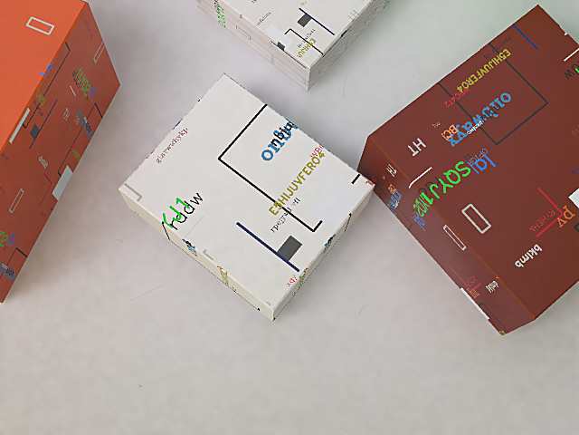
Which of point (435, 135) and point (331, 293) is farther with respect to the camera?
point (331, 293)

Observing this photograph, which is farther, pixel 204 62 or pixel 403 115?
pixel 204 62

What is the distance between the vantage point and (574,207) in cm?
33.1

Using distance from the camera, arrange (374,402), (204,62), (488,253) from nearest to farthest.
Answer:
(488,253) → (374,402) → (204,62)

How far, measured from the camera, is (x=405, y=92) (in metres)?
0.395

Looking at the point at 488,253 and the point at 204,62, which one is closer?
the point at 488,253

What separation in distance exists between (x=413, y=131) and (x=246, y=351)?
123 millimetres

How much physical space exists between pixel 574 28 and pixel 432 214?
151mm

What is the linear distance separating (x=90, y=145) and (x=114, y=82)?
3.3cm

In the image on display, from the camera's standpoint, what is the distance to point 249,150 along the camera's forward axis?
352 mm

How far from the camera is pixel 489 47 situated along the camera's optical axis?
0.351 metres

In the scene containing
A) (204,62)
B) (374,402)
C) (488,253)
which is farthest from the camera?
(204,62)

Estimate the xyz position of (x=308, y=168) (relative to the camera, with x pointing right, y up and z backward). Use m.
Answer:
(0.009, 0.022, -0.350)

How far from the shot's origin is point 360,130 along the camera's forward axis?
0.388 meters

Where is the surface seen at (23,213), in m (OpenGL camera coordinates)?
(-0.116, 0.002, -0.339)

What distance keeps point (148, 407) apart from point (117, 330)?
1.48 inches

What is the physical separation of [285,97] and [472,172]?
0.107 meters

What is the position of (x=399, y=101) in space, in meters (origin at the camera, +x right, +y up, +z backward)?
(0.055, 0.058, -0.393)

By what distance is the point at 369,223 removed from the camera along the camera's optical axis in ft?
1.228

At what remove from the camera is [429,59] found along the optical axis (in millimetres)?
401

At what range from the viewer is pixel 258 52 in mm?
396

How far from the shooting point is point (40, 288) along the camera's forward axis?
360 mm
